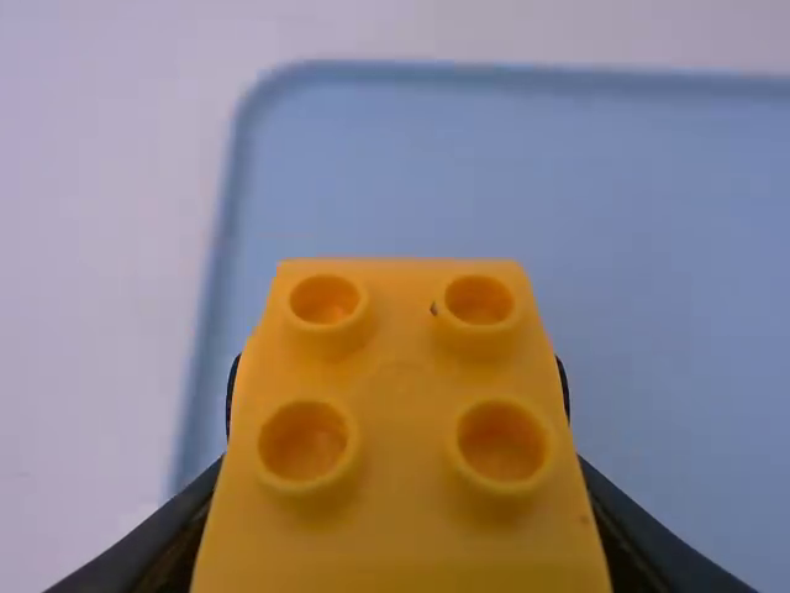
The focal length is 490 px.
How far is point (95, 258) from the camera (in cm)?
19.5
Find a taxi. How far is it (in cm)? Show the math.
Pixel: (403, 360)
Opposite edges: (231, 425), (569, 425)
Span in pixels = 569 − 231 = 338 px
Actual span ≈ 4.5 cm
Distance from the camera = focal length × actual span / span in pixels = 490 × 4.5 / 338 = 6.5 cm
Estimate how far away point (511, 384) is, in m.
0.067
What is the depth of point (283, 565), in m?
0.053
